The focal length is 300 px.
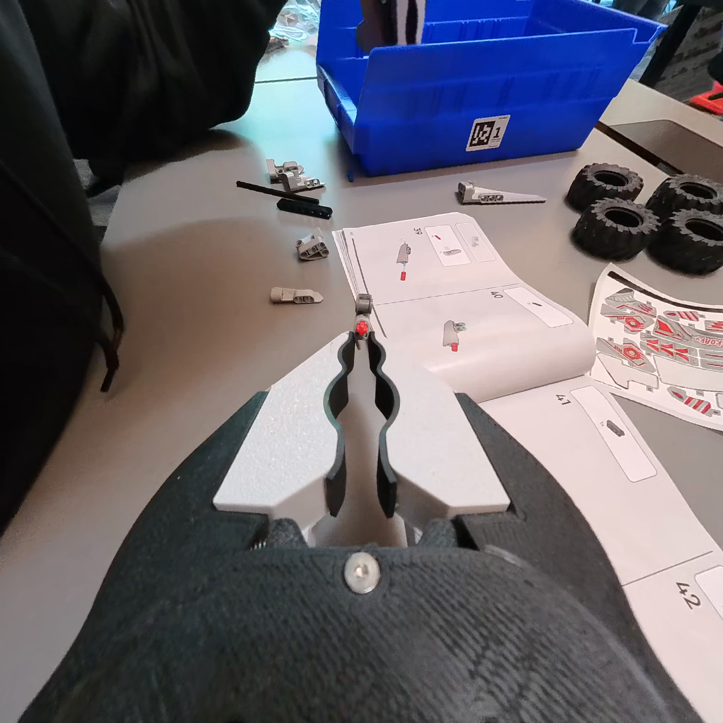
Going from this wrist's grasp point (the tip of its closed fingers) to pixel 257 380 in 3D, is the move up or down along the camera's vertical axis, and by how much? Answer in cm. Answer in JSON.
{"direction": "down", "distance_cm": 2.6}

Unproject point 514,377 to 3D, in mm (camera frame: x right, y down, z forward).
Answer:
(91, 10, 180)

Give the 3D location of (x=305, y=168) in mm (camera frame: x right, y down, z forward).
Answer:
(-63, -216, 339)

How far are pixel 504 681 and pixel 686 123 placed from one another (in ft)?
2.163

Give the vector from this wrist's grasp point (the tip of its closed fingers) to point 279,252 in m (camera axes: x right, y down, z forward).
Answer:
(-0.070, -0.079, 0.109)

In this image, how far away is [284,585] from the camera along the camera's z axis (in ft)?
0.158

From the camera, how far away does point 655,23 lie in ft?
0.919

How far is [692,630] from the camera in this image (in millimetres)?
127

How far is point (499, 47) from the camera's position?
25.5 centimetres

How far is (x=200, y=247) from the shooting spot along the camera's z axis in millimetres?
264

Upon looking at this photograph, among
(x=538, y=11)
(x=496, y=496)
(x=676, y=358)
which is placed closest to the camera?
(x=496, y=496)

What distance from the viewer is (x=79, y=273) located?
0.611 feet

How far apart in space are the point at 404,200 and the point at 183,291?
222mm

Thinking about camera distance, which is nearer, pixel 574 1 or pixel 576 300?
pixel 576 300

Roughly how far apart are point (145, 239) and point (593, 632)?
35.2 cm

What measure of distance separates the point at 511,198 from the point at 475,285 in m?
0.137

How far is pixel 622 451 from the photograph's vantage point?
0.541 ft

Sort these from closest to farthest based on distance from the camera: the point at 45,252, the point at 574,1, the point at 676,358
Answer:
the point at 45,252 → the point at 676,358 → the point at 574,1

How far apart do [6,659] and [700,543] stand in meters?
0.307

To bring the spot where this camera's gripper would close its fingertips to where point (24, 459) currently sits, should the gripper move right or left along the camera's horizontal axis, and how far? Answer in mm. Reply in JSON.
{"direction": "left", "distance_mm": 178}

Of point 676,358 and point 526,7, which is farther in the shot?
point 526,7

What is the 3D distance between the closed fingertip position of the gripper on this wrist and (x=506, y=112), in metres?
0.316

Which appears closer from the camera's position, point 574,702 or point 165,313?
point 574,702

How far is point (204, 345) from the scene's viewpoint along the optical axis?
208mm

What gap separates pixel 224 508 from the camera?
63 millimetres

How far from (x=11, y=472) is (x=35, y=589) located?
2.36 inches

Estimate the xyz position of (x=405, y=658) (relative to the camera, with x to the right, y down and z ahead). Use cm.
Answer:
(0.6, 4.0, 4.1)
